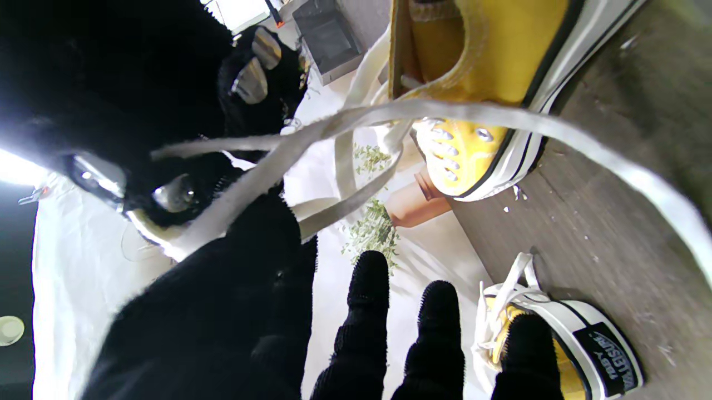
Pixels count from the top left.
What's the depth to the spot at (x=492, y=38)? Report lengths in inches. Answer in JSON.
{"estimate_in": 3.1}
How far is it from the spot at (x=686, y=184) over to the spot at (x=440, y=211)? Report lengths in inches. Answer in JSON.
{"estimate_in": 17.6}
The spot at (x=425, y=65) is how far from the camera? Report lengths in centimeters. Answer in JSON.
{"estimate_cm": 11.7}
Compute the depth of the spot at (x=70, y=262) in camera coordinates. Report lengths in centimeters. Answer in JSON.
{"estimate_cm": 76.6}
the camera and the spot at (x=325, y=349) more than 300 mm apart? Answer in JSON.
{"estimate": true}
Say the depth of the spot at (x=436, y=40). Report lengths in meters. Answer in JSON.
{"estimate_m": 0.108}
